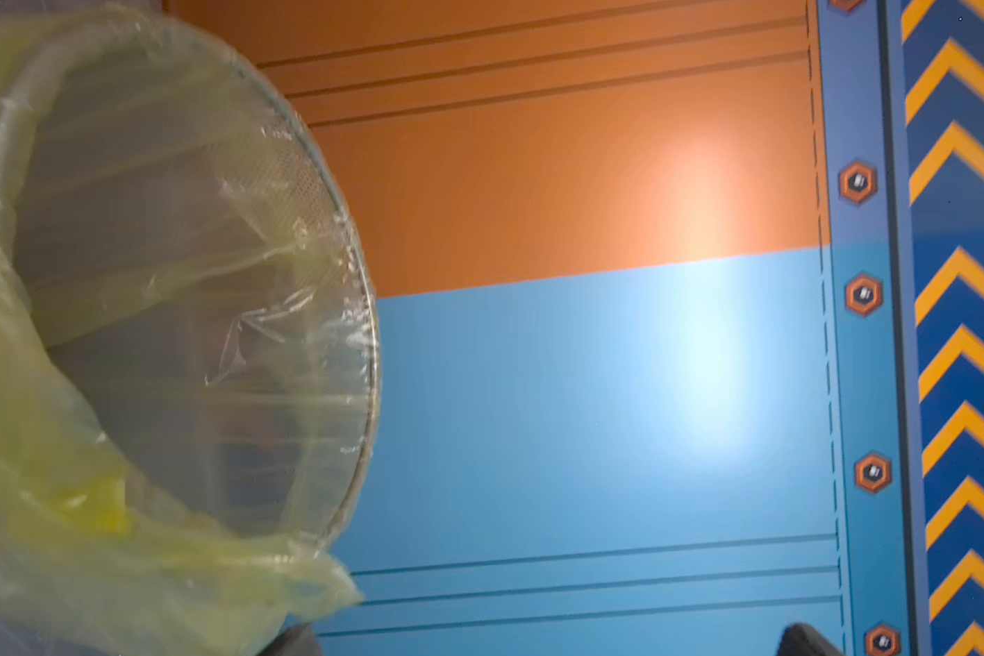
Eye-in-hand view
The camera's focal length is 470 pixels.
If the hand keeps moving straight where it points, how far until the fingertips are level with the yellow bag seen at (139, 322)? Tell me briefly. Approximately 25.0 cm.
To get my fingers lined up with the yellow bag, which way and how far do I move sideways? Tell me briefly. Maybe 29.4 cm to the left.
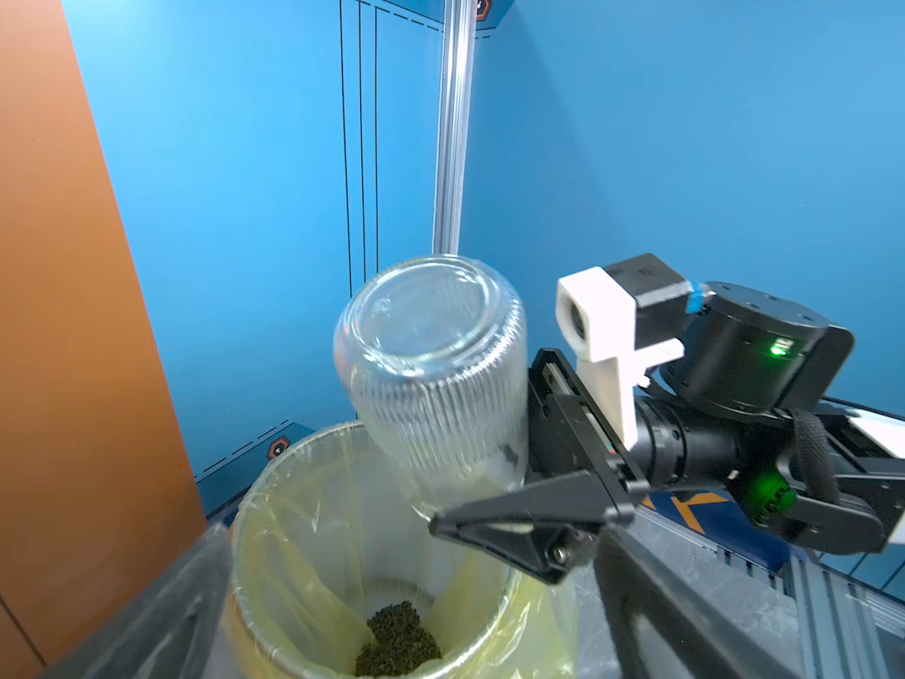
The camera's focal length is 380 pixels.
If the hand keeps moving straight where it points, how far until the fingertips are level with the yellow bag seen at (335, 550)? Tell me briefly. Approximately 23.2 cm.
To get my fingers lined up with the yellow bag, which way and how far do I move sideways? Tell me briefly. Maybe 9.7 cm to the left.
